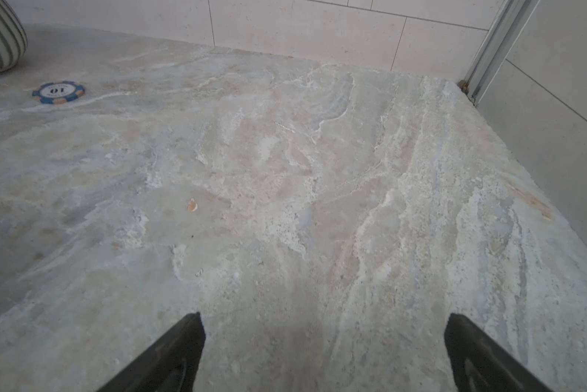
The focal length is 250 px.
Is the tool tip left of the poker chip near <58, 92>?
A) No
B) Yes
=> A
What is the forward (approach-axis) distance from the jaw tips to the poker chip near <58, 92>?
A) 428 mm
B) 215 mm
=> B
